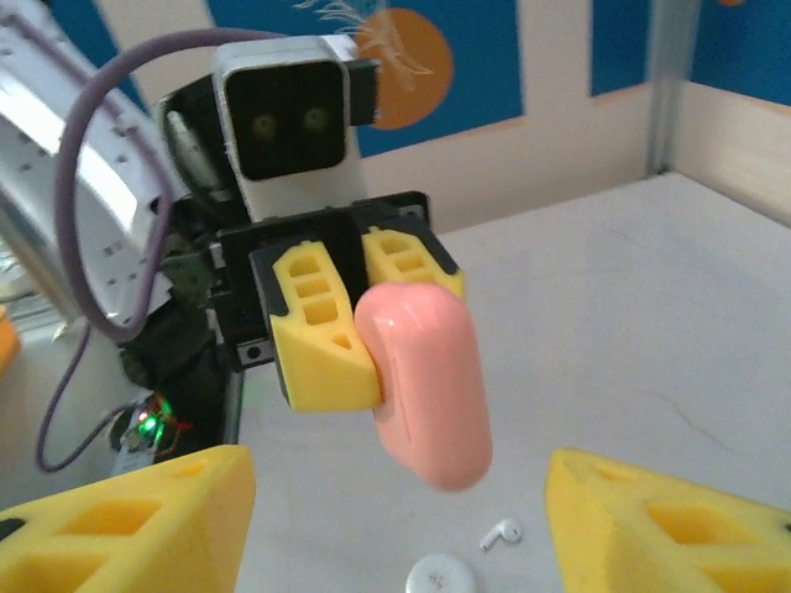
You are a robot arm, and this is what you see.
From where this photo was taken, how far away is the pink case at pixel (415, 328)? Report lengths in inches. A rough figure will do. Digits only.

5

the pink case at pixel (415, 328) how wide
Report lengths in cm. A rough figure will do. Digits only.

3

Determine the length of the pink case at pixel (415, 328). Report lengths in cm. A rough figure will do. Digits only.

6

